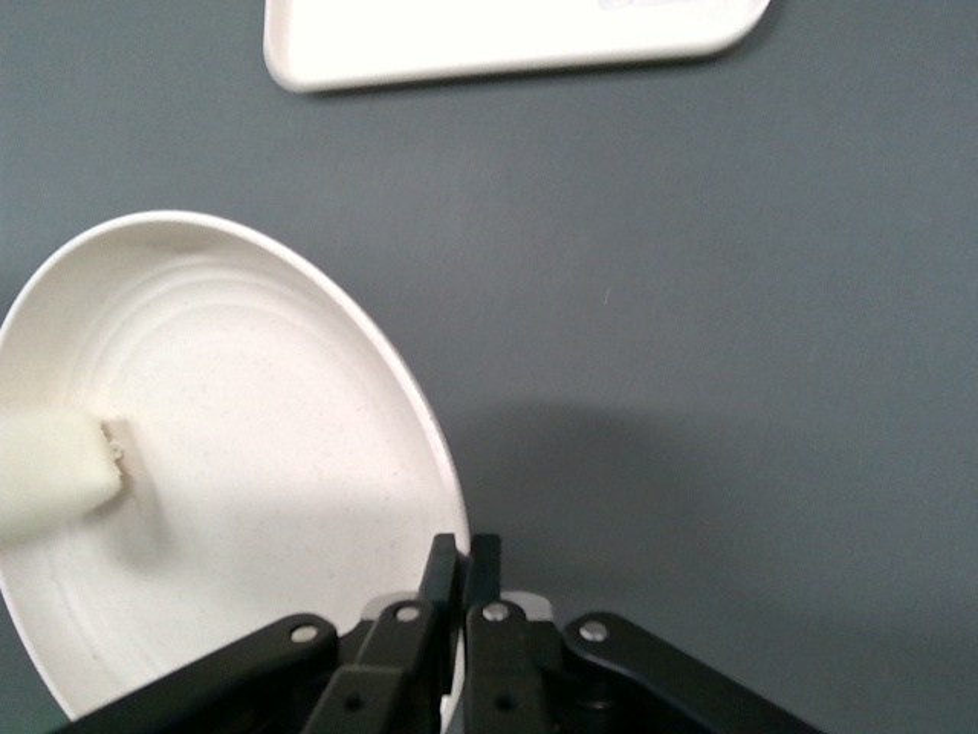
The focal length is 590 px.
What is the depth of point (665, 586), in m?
0.318
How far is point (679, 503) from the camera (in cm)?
31.5
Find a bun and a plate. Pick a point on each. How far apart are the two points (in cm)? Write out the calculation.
Bun: pixel (54, 474), depth ≈ 17.6 cm
Plate: pixel (262, 398), depth ≈ 16.9 cm
Offset across the image ≈ 7.0 cm
Depth offset = 17.6 − 16.9 = 0.7 cm
Total distance = √(offset across the image² + depth offset²) = √(7.0² + 0.7²) = 7.0 cm
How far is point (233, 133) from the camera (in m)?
0.397
